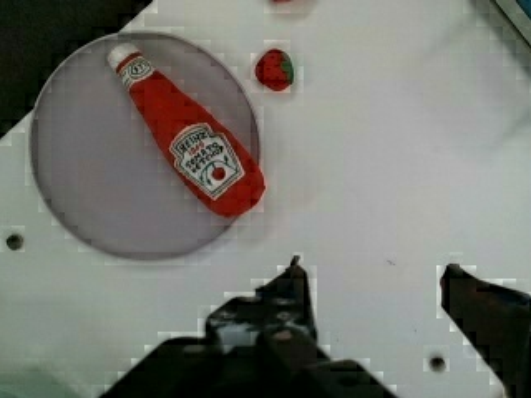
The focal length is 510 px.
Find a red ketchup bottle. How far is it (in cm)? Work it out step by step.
Position in the image: (213, 163)
Edge pixels: (160, 147), (202, 110)
Size in pixels = √((202 − 160)² + (147 − 110)²) = 56 px
Physical size ≈ 5.4 cm
Distance from the camera = focal length × physical size ÷ size in pixels = 510 × 5.4 ÷ 56 = 49.2 cm
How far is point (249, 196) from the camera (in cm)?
49.3
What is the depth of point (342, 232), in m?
0.55
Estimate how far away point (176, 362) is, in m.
0.10
